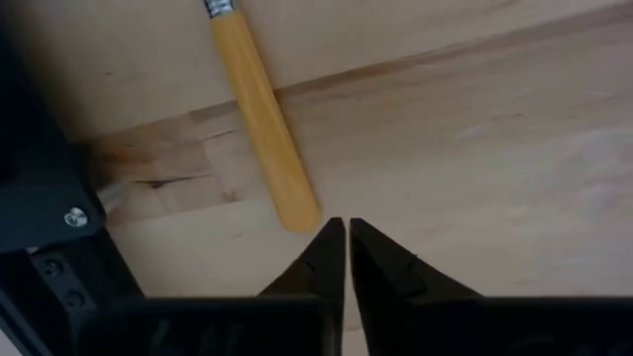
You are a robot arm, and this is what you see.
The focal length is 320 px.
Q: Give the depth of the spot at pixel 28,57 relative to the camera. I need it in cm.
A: 14.2 cm
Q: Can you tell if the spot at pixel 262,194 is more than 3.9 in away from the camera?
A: yes
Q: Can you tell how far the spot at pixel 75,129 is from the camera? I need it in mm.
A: 154 mm
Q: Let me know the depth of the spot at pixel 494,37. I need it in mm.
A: 126 mm
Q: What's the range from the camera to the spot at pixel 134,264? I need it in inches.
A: 7.4 in
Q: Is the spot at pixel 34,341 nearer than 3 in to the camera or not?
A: no
